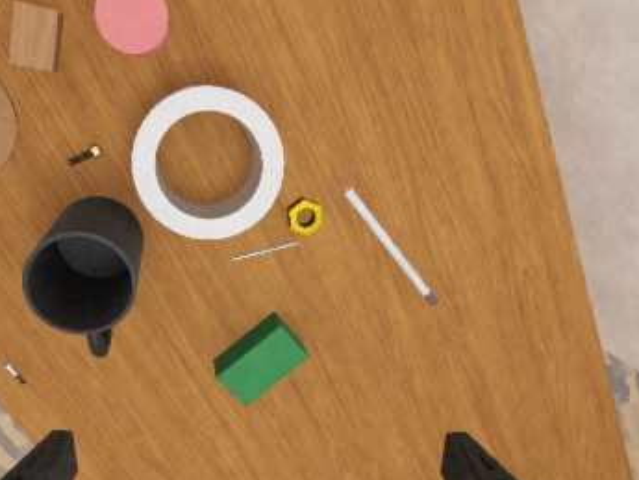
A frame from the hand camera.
The distance between the camera and the block at (x=260, y=358) comes out to 17.8 inches.
From the viewpoint of this photo, the bolt at (x=86, y=154) is 15.5 inches away.
Measured from the camera, the nut at (x=310, y=223) is 18.0 inches away.
From the bolt at (x=86, y=154) to the nut at (x=310, y=223) it is 7.2 inches.
Measured from the camera, point (x=76, y=121) is 15.5 inches away.
